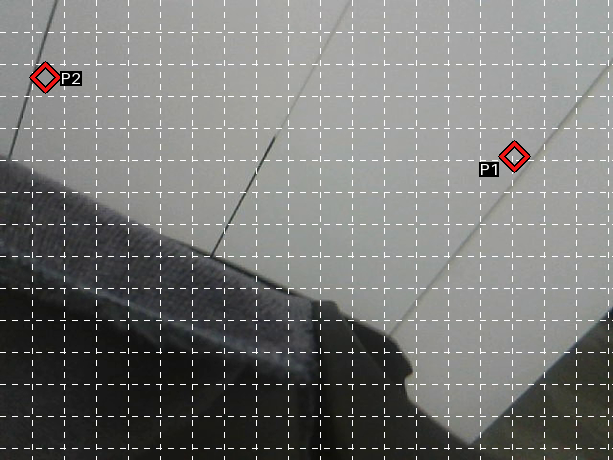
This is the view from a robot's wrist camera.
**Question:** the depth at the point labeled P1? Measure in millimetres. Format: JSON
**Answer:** {"answer_mm": 623}

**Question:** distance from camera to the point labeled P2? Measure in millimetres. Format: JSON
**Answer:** {"answer_mm": 665}

